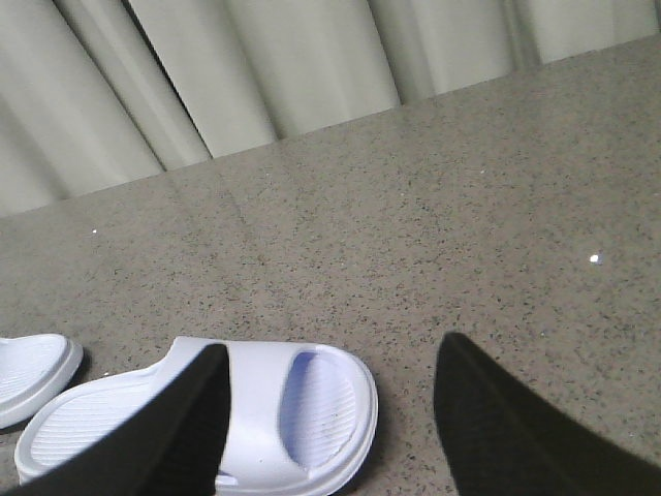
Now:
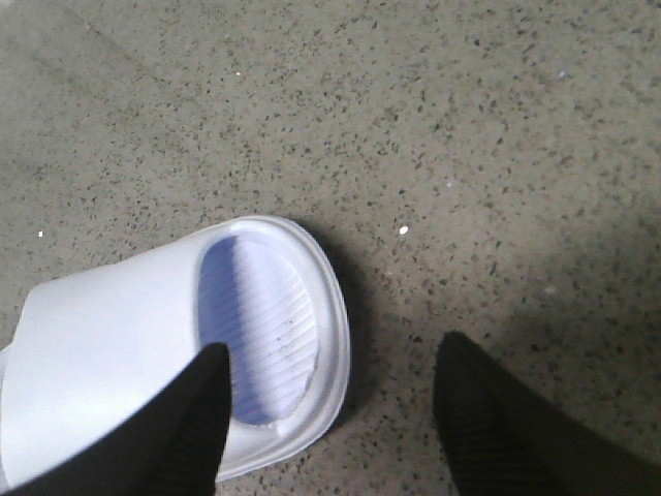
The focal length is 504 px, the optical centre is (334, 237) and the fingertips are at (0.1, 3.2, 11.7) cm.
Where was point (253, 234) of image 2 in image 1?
[329, 355]
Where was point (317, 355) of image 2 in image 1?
[350, 435]
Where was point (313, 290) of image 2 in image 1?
[360, 398]
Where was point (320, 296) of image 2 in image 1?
[364, 403]
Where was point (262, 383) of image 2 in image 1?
[305, 447]
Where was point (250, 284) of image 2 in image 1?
[314, 387]
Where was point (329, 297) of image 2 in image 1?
[370, 404]
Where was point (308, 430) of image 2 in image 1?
[329, 482]
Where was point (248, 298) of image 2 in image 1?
[309, 395]
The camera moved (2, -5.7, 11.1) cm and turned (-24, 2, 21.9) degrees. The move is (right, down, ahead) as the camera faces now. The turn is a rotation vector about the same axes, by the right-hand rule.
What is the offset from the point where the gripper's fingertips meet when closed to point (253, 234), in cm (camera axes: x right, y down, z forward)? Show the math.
Match in image 1: (329, 355)
Lens distortion: small
Corrected for the turn = (329, 355) rotated by (24, -2, -21.9) degrees = (315, 143)
Parallax in y = 143 - 234 = -91 px
Pixels from centre = 143 - 237 = -94 px
Depth = (focal length * move down - pixels from centre * move ahead) / parallax = (504 * (-5.7) - (-94) * 11.1) / (-91) = (-2872.8 - (-1043.4)) / (-91) = -1829.4 / (-91) = 20.1 cm
Right of the camera = (x - centre x) * depth / focal length = (253 - 334) * 20.1 / 504 = -3.2 cm
Down from the camera = (y - centre y) * depth / focal length = (234 - 237) * 20.1 / 504 = -0.1 cm
Offset = (right, down, depth) - fingertips = (-3.2, -0.1, 20.1) - (0.1, 3.2, 11.7) = (-3.3, -3.3, 8.4) cm
Between the fingers? no
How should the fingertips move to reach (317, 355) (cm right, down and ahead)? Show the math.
Match in image 1: (350, 435)
Lens distortion: small
Corrected for the turn = (350, 435) rotated by (24, -2, -21.9) degrees = (361, 204)
Parallax in y = 204 - 355 = -151 px
Pixels from centre = 204 - 237 = -33 px
Depth = (focal length * move down - pixels from centre * move ahead) / parallax = (504 * (-5.7) - (-33) * 11.1) / (-151) = (-2872.8 - (-366.3)) / (-151) = -2506.5 / (-151) = 16.6 cm
Right of the camera = (x - centre x) * depth / focal length = (317 - 334) * 16.6 / 504 = -0.6 cm
Down from the camera = (y - centre y) * depth / focal length = (355 - 237) * 16.6 / 504 = 3.9 cm
Offset = (right, down, depth) - fingertips = (-0.6, 3.9, 16.6) - (0.1, 3.2, 11.7) = (-0.7, 0.7, 4.9) cm
Between the fingers? no
